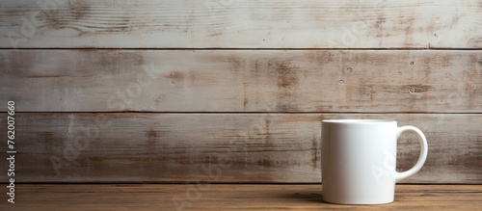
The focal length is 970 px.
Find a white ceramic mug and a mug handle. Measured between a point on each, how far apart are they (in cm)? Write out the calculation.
White ceramic mug: at (363, 160), depth ≈ 106.0 cm
Mug handle: at (420, 156), depth ≈ 109.5 cm
Offset in the image plane ≈ 6.8 cm
Depth offset = 109.5 - 106.0 = 3.5 cm
Distance = √(offset in the image plane² + depth offset²) = √(6.8² + 3.5²) = 7.6 cm
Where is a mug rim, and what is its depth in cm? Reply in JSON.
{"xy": [359, 120], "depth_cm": 110.7}
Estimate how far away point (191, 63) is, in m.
1.266
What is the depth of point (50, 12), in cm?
126.6
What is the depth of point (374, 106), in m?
1.264
